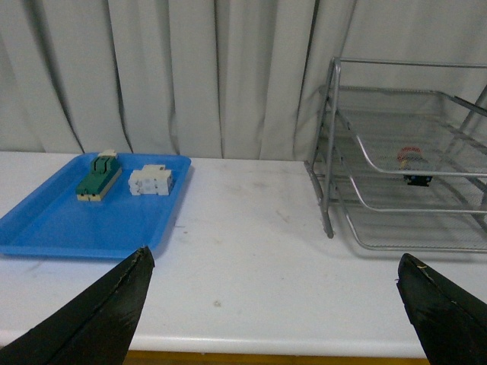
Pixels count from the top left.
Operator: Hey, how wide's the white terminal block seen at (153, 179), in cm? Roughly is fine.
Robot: 8 centimetres.
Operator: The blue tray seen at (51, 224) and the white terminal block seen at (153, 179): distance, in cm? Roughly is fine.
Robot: 19 centimetres.
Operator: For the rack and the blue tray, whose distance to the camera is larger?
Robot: The rack.
